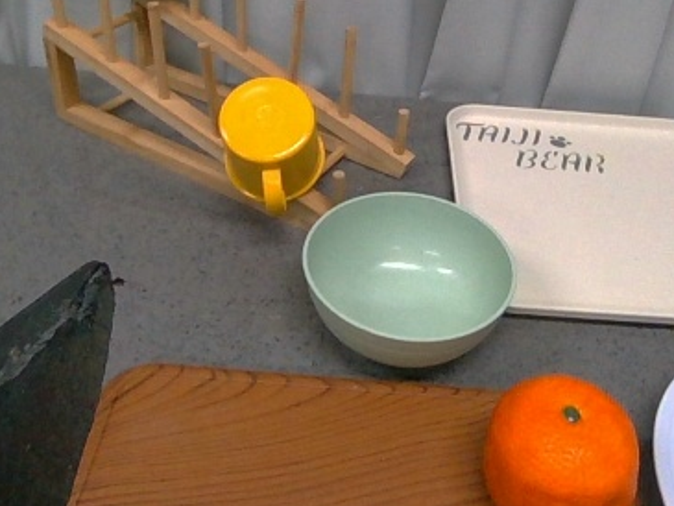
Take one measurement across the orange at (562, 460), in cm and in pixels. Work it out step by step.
Real span ≈ 7.2 cm
Edges: (484, 460), (637, 460)
Span in the image = 637 − 484 = 153 px
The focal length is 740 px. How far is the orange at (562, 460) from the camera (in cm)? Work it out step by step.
Distance = focal length × real span ÷ span in the image = 740 × 7.2 ÷ 153 = 34.8 cm
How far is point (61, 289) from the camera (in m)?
0.090
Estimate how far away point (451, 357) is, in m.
0.438
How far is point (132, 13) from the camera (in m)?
0.705
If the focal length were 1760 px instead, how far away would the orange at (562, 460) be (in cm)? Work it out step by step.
Distance = focal length × real span ÷ span in the image = 1760 × 7.2 ÷ 153 = 82.8 cm
